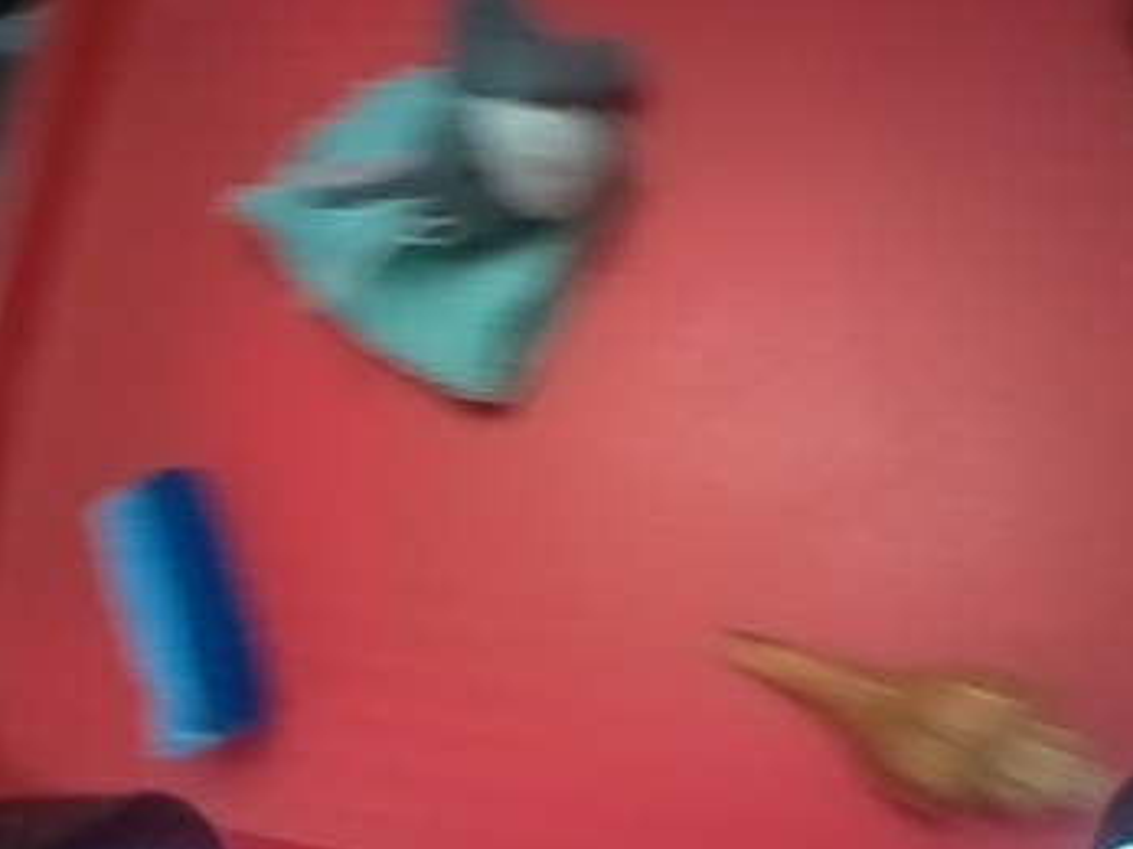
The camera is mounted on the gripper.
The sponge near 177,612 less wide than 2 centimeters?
No.
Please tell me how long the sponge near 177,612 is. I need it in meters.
About 0.079 meters.
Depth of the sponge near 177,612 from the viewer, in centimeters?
About 30.2 centimeters from the camera.
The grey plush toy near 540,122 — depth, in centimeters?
The grey plush toy near 540,122 sits about 31.3 centimeters away.
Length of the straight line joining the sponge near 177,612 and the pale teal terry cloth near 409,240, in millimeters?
I'd say 129 millimeters.
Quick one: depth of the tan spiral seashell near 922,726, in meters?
I'd estimate 0.281 meters.
